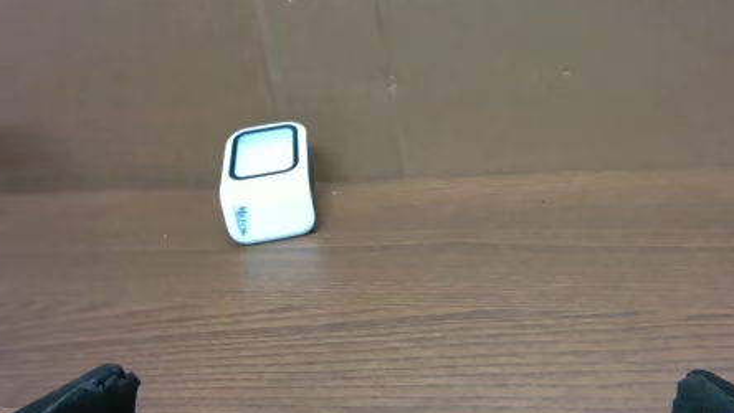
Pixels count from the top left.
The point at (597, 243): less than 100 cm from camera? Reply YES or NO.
YES.
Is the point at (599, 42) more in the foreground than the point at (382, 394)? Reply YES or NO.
NO.
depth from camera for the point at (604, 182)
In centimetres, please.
Estimated at 55.6 cm.
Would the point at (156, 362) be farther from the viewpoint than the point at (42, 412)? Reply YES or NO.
YES.
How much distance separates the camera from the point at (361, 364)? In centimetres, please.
Its depth is about 37.5 cm.
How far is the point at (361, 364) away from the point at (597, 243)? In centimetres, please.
Roughly 23.4 cm in a straight line.
